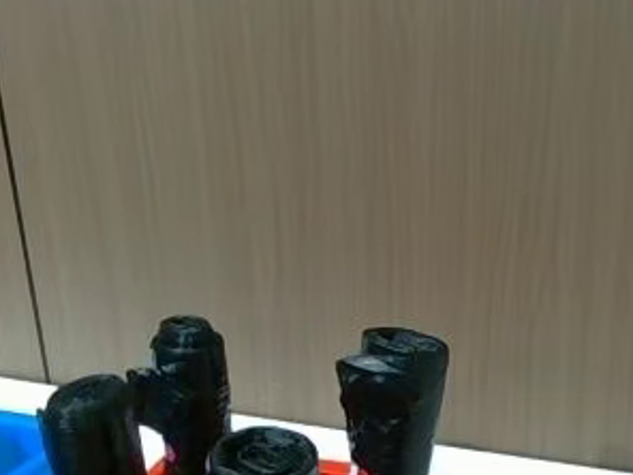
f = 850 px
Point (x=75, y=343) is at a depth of 760 millimeters.
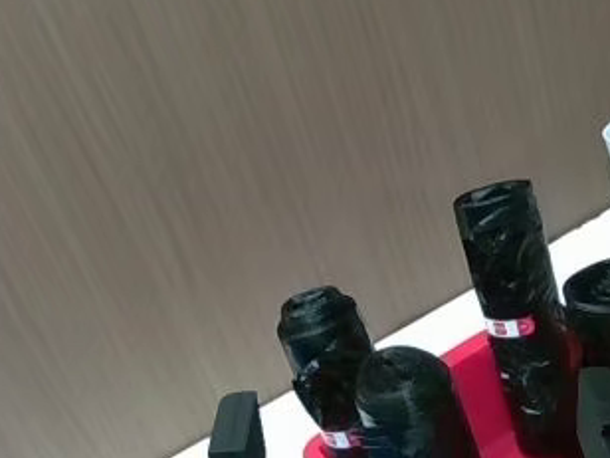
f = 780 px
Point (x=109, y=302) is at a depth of 569 millimeters.
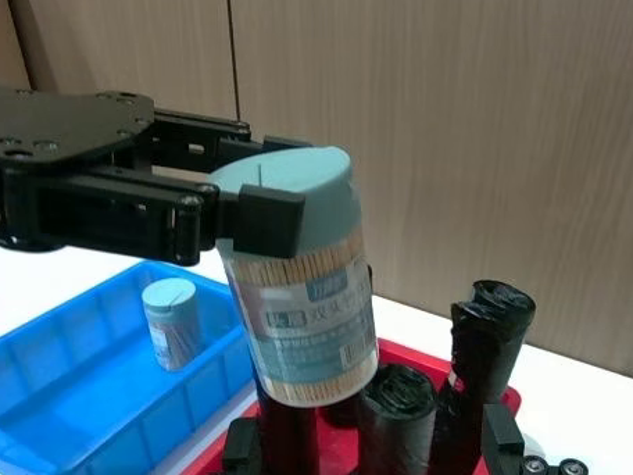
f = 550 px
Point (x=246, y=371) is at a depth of 530 millimeters.
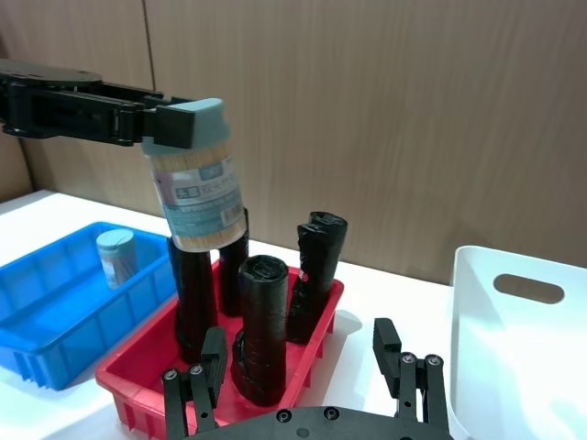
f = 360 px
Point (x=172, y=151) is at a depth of 185 millimeters.
